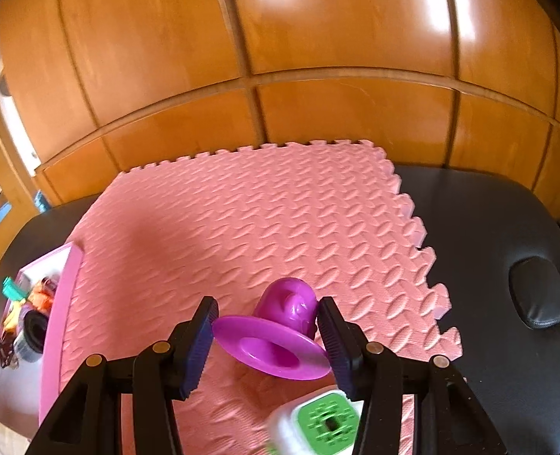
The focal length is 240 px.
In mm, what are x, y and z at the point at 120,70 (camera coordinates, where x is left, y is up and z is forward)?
(311, 322, 316)

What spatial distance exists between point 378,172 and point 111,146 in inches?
22.50

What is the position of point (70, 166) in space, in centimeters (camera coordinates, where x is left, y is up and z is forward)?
(61.1, 19.2, 47.9)

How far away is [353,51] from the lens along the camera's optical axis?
297mm

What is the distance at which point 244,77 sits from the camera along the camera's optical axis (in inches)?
13.67

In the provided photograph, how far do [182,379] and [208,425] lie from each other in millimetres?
122

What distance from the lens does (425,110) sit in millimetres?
343

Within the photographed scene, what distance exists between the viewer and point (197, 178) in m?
0.378

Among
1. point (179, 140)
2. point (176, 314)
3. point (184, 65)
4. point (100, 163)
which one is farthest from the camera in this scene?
point (100, 163)

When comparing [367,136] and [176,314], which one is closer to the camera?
[176,314]

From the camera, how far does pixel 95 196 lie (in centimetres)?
50.1

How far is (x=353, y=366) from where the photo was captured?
0.216 feet

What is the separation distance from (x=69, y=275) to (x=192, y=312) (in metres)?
0.209

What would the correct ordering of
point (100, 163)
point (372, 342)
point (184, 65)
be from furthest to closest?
point (100, 163) > point (184, 65) > point (372, 342)

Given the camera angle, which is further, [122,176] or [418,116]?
[122,176]

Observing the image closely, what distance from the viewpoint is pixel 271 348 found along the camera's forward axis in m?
0.105

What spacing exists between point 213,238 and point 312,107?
11.18 inches

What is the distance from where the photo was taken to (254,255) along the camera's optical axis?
244 millimetres

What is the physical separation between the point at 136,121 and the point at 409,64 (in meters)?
0.538

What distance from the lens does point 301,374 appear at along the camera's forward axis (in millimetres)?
102

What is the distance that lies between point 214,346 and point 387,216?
22.7cm

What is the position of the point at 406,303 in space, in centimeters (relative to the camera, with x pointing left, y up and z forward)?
(-11.2, -6.4, 18.0)

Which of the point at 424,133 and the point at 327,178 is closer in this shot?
the point at 327,178
